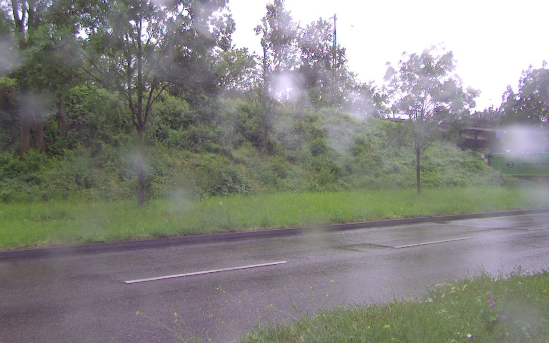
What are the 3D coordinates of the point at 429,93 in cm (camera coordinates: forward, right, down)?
(2029, 722, -356)

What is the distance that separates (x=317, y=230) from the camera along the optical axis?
12.2 m

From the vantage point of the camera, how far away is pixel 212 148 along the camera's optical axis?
22087mm

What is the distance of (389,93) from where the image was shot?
75.0 feet

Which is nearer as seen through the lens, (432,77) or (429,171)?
(432,77)

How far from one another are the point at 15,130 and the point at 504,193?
2434 cm

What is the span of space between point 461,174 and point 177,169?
72.7 feet

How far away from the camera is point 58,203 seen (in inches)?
500

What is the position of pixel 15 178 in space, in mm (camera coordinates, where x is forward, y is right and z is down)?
(14440, -9627, 268)

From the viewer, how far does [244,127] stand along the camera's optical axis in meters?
24.7

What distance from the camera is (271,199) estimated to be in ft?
50.4

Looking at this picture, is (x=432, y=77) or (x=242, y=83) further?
(x=242, y=83)

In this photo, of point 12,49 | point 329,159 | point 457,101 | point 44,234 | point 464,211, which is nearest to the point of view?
point 44,234

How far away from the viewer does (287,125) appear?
91.2 ft

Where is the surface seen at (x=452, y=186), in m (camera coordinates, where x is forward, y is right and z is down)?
(26.08, 10.57, 0.84)

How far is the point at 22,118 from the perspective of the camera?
1618 centimetres

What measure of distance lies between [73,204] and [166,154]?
7.59 meters

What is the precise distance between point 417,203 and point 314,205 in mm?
5297

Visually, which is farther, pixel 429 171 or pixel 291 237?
pixel 429 171

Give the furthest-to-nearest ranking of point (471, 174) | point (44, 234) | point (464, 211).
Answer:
1. point (471, 174)
2. point (464, 211)
3. point (44, 234)

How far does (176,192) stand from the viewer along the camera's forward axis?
14.4 m

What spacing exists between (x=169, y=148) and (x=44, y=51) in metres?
11.2

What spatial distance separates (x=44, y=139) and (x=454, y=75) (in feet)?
63.7
